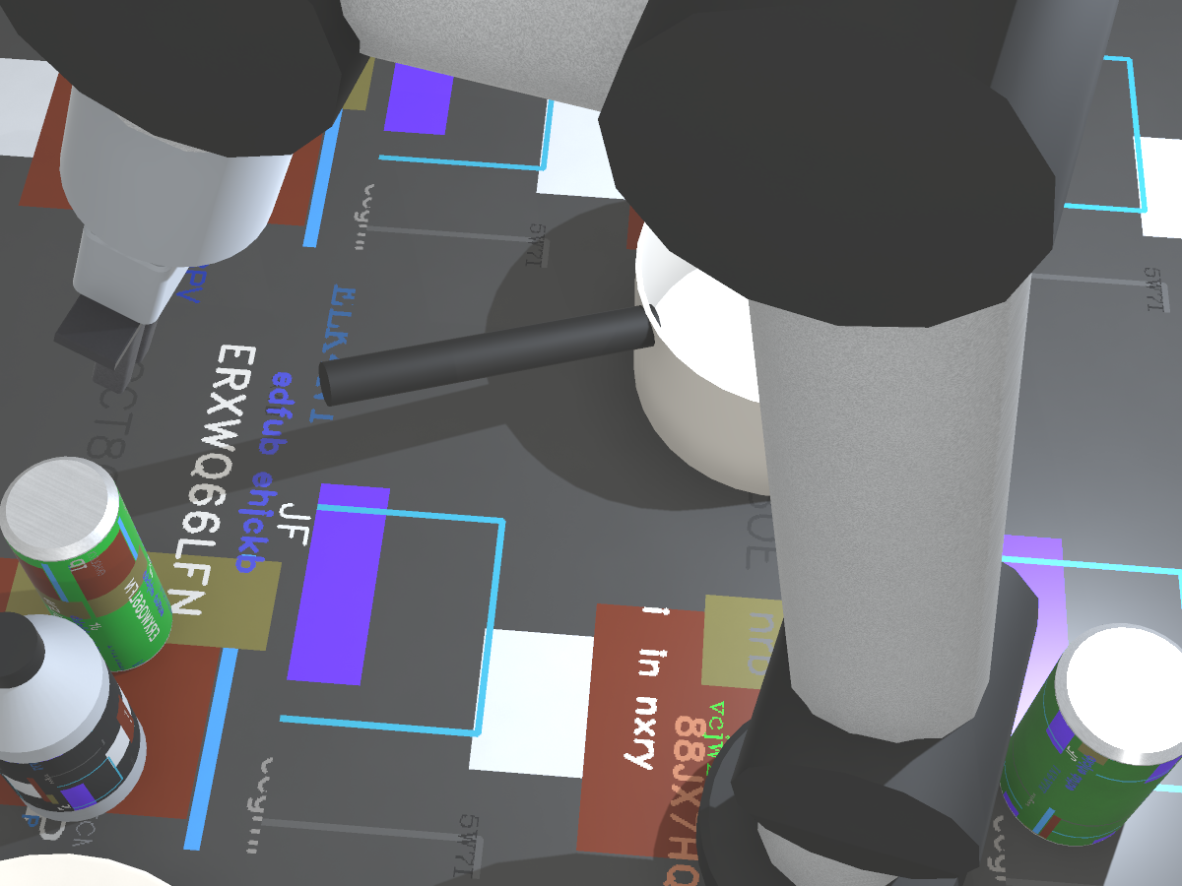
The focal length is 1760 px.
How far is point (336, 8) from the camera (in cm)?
41.3
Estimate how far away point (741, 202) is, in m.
0.377
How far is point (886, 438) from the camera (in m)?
0.466
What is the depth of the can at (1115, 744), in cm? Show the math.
Real size ≈ 6.4 cm
Opposite edges: (1036, 695), (1165, 775)
Apparent size = √((1165 − 1036)² + (775 − 695)²) = 152 px
Distance = focal length × real size / apparent size = 1760 × 6.4 / 152 = 74.1 cm
